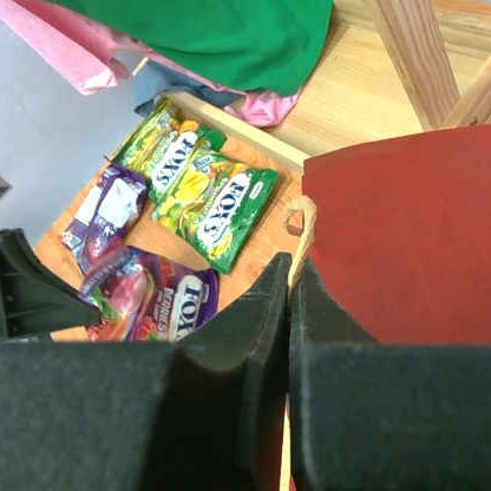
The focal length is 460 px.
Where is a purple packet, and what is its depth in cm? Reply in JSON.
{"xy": [112, 204], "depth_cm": 67.9}
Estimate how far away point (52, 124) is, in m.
0.759
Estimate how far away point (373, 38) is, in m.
0.616
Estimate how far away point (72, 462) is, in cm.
2.8
